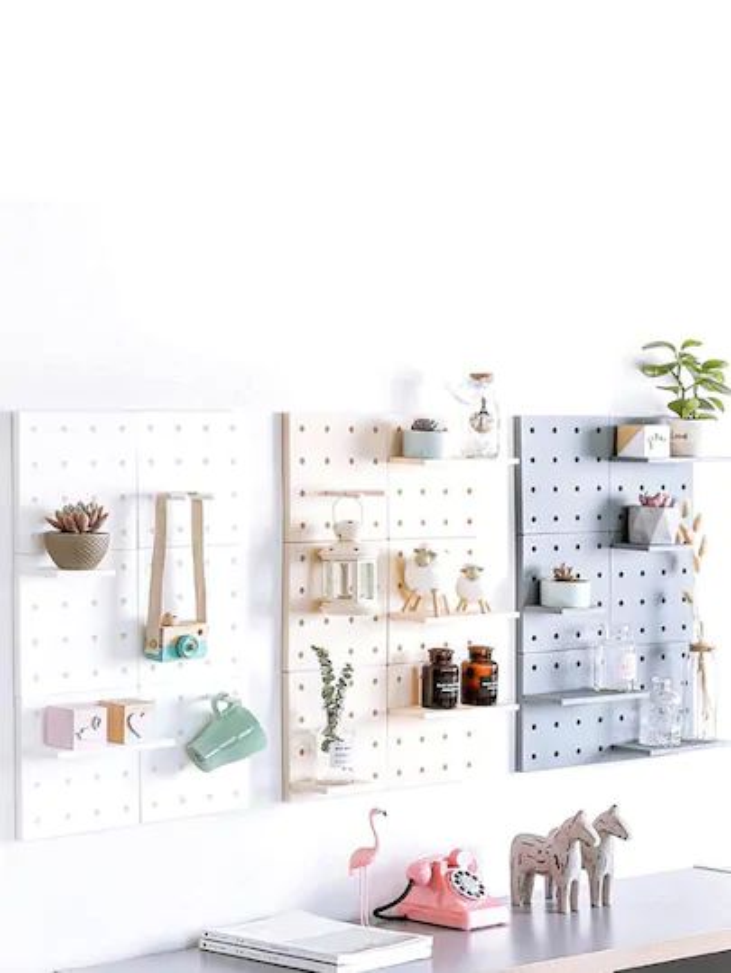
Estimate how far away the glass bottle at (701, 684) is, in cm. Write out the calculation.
Edge pixels: (702, 640), (704, 740)
Actual size: about 18.7 cm
Size in pixels = sqrt((704 - 702)^2 + (740 - 640)^2) = 100 px
Focal length: about 2120 px
Depth = focal length * actual size / size in pixels = 2120 * 18.7 / 100 = 396.4 cm
